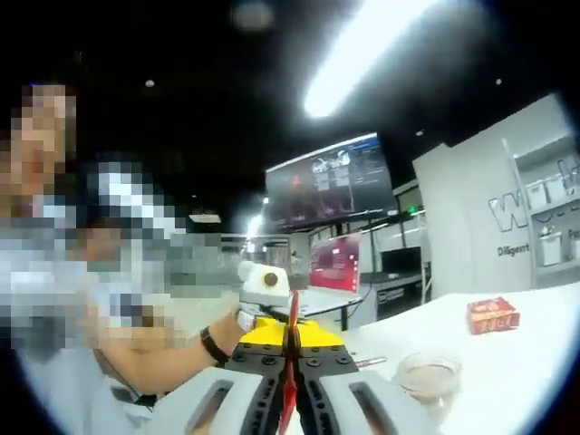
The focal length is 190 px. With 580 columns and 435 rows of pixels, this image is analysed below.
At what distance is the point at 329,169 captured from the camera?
774 millimetres

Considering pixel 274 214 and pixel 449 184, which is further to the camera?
pixel 449 184

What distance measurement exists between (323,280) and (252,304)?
0.596 m

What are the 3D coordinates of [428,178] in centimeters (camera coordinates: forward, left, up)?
(227.7, -208.1, 84.1)

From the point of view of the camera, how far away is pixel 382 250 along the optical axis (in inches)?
162.23

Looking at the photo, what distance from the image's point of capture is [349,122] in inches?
80.94

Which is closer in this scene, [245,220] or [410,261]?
[410,261]

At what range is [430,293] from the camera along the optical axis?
215.3 cm

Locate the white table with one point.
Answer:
[535, 362]

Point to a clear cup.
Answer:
[429, 375]

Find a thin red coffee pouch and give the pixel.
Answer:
[293, 308]

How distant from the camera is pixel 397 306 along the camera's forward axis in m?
2.096

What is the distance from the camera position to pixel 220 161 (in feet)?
9.307

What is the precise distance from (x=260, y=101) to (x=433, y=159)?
8.359 ft

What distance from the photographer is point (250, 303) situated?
27.3 cm

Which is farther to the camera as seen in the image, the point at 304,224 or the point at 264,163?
the point at 264,163

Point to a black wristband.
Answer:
(213,346)

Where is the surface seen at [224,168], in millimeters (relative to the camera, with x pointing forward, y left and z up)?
(3021, 1146, 1139)

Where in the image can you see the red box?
(492, 315)

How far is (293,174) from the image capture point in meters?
0.890

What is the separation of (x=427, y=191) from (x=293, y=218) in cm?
255.6

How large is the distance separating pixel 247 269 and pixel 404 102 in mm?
2443
